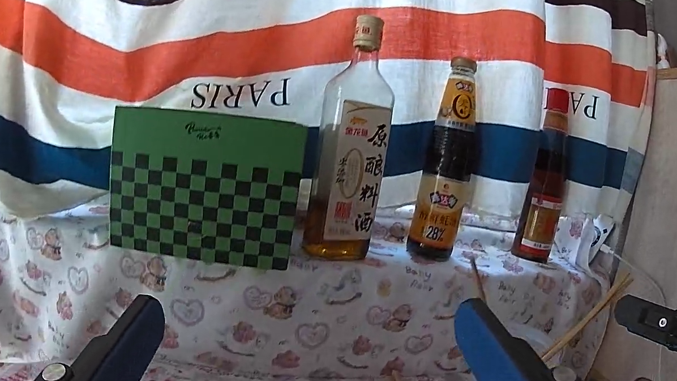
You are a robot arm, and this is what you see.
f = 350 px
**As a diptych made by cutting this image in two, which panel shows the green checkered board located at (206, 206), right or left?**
Left

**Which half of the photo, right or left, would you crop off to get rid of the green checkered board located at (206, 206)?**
Left

